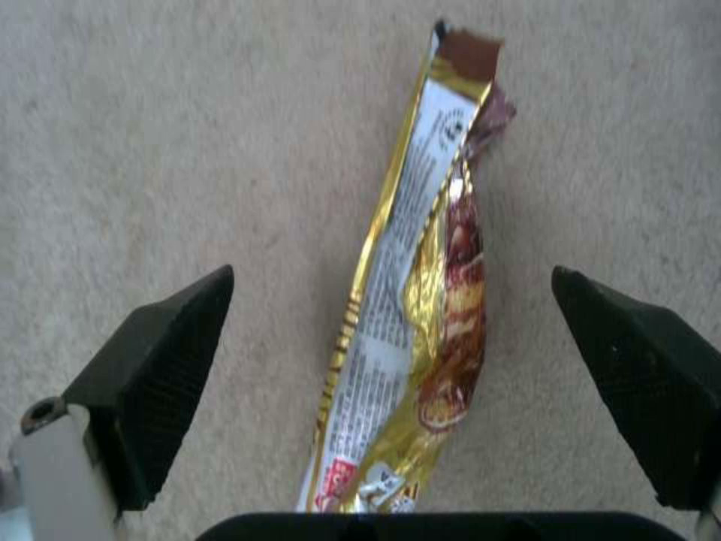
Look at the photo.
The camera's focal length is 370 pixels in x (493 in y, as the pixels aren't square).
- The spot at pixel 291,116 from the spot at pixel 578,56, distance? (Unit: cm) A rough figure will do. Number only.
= 15
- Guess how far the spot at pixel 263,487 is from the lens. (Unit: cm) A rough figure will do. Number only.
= 17
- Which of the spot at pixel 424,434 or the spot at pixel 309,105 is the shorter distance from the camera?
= spot at pixel 424,434
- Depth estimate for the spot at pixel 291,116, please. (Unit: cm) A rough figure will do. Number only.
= 19
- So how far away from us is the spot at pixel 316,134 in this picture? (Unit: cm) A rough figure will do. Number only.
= 18
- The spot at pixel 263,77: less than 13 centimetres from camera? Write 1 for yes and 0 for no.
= 0
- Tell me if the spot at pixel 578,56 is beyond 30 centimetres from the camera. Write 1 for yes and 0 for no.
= 0
